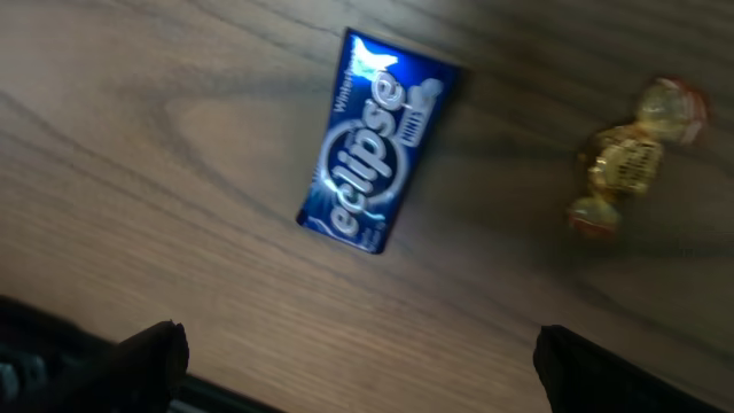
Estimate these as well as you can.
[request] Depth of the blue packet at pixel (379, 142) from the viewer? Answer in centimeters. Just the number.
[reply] 13.0
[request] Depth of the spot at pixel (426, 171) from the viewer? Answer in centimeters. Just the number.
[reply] 15.3
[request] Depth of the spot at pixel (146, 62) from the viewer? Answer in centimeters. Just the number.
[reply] 15.9
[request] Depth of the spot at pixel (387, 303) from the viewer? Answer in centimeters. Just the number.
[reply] 18.3
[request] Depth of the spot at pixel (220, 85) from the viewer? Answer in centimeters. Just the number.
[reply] 15.7
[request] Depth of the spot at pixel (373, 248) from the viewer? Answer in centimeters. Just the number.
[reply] 15.3
